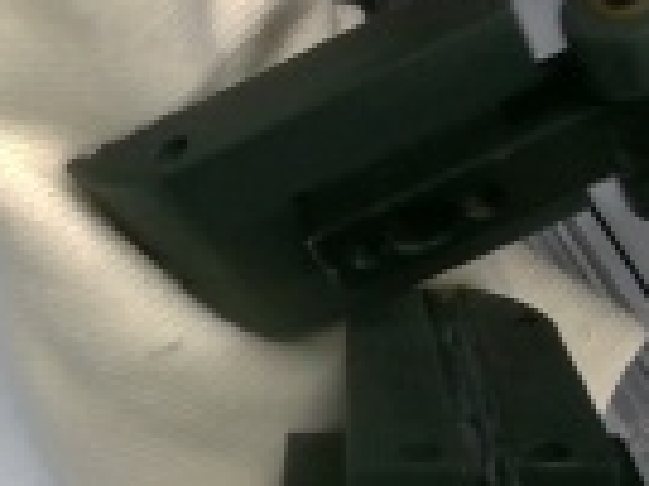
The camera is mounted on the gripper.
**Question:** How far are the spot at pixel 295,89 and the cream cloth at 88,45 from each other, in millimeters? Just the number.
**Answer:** 15

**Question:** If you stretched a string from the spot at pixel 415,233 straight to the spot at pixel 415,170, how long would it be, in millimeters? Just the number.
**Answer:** 5

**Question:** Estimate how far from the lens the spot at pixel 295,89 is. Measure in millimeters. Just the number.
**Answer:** 77

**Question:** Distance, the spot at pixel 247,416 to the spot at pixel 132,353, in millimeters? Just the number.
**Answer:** 11

